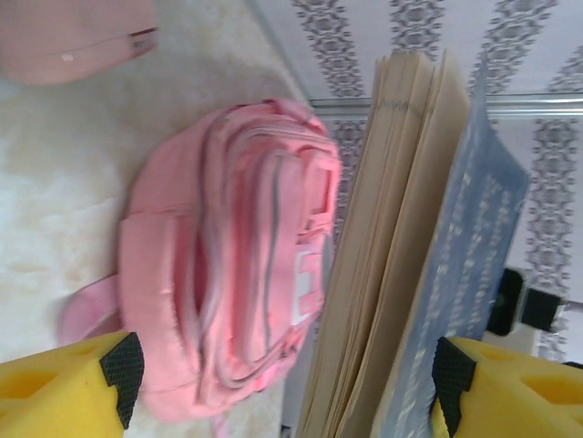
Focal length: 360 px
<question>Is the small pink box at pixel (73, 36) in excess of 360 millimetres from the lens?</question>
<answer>No</answer>
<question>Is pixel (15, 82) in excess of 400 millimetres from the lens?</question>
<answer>No</answer>
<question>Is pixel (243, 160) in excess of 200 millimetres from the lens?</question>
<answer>Yes</answer>
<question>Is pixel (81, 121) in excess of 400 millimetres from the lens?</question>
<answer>No</answer>
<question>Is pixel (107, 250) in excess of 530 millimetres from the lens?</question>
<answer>No</answer>
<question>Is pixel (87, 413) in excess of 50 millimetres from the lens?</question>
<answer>Yes</answer>
